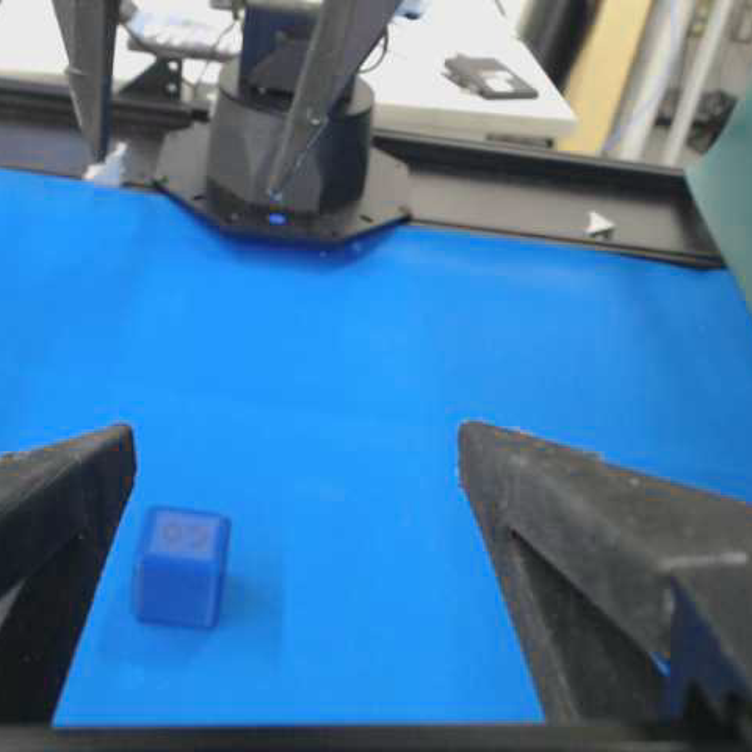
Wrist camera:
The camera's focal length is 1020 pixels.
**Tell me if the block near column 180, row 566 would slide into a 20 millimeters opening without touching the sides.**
No

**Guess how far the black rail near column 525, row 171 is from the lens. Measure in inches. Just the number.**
36.1

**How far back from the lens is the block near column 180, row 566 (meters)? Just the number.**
0.441

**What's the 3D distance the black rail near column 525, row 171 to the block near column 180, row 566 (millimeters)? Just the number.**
602

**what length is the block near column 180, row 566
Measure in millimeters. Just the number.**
54

